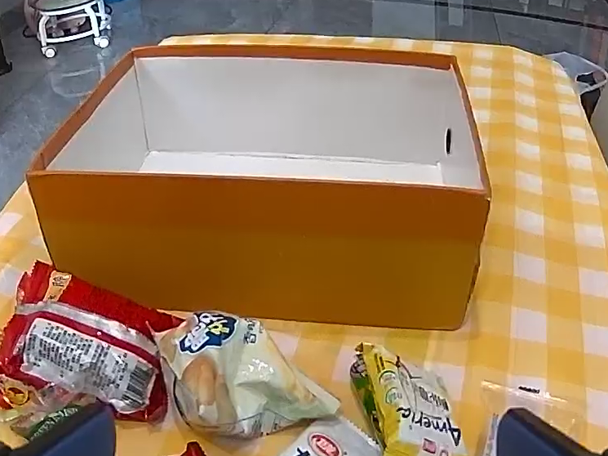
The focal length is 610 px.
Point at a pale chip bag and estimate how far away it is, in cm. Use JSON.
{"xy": [237, 375], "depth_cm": 33.0}
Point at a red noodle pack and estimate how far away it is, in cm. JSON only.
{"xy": [82, 355], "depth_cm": 34.6}
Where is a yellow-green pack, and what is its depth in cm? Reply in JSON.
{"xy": [412, 424], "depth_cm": 31.4}
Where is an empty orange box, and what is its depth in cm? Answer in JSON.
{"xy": [261, 248], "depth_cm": 38.7}
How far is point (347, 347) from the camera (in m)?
0.41
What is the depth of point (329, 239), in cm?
37.7
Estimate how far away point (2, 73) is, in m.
1.84
